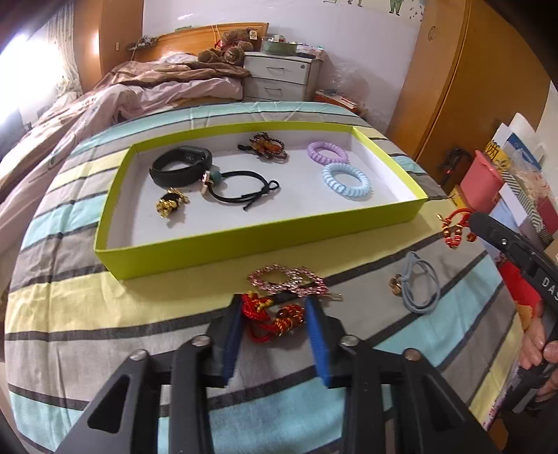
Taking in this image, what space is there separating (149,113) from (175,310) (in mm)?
861

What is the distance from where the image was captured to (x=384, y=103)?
1206mm

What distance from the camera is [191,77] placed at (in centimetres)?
76.5

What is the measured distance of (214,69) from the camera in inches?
33.85

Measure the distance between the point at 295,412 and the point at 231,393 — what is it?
37 mm

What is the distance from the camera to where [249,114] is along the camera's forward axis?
310mm

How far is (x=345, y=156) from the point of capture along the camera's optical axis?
23.5cm

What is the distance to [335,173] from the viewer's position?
0.22 meters

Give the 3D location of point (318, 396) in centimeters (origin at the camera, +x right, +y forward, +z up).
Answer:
(2.4, 9.8, -8.6)

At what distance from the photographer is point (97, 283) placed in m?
0.12

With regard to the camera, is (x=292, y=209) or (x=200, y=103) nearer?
(x=292, y=209)

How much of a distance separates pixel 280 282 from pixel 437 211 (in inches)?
8.96

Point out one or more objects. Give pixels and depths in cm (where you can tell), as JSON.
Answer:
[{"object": "rumpled pink duvet", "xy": [104, 105]}, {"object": "blue coil tie", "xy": [347, 182]}, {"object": "gold bead", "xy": [396, 285], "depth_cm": 14.5}, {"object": "lime green tray", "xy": [257, 234], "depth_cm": 12.9}, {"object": "pink rhinestone clip", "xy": [289, 279], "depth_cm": 14.0}, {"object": "brown clip", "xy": [266, 147], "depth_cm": 21.3}]

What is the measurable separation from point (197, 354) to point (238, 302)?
0.133 feet

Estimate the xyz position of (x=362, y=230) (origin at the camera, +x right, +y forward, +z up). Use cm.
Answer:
(7.4, 17.3, 1.2)

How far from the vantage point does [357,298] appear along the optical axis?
13.9 cm

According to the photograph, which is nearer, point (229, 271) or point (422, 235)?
point (229, 271)

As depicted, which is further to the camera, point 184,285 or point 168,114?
point 168,114
